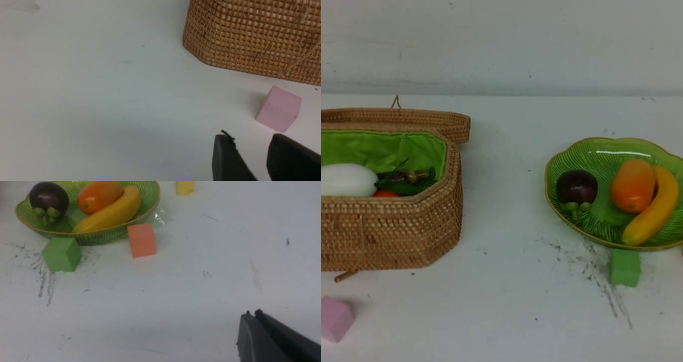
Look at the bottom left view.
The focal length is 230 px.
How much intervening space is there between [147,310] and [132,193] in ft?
0.800

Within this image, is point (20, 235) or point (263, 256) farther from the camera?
point (20, 235)

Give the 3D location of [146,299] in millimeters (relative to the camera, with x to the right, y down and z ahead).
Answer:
(-23, 30, 282)

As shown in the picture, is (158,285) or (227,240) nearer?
(158,285)

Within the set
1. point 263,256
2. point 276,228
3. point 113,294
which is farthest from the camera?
point 276,228

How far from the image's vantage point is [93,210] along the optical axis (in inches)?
14.98

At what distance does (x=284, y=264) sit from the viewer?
32.0 centimetres

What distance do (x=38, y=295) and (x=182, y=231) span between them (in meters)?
0.236

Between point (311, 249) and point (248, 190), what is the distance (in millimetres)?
218

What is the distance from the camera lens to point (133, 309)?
0.891ft

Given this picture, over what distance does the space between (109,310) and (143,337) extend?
5.7 cm

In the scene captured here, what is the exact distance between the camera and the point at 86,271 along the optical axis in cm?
32.5

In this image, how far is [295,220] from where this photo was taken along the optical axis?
0.401 meters

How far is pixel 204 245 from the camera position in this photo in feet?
1.182

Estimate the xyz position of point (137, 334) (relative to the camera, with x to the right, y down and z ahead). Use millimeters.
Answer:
(-30, 64, 246)

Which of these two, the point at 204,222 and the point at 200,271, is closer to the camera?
the point at 200,271

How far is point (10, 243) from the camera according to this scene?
0.381 meters

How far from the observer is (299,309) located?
0.265 metres

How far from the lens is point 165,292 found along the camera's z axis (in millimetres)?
290

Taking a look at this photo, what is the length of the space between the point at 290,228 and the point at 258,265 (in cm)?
12.2

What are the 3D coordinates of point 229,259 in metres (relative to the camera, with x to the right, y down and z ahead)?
(0.093, -0.024, 0.332)

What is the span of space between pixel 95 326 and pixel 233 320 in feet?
0.507

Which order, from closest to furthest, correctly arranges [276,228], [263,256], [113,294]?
1. [113,294]
2. [263,256]
3. [276,228]
